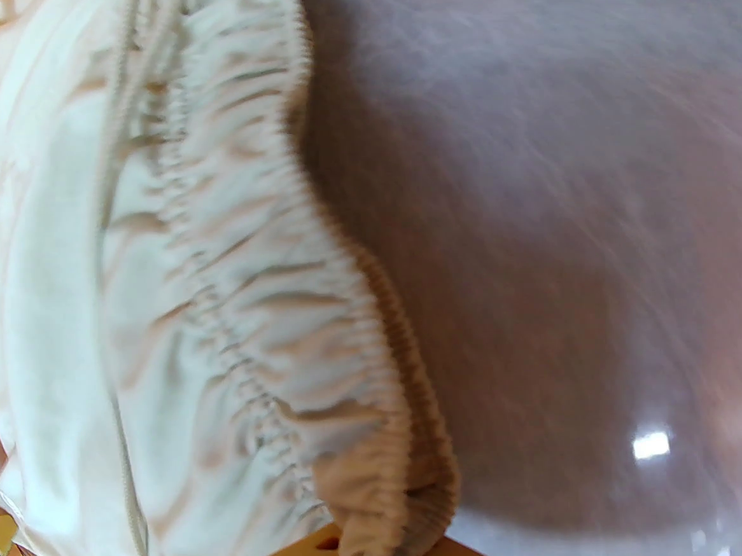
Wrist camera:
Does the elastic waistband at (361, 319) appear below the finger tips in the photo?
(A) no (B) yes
(A)
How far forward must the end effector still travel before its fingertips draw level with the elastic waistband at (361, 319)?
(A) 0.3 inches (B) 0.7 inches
(B)
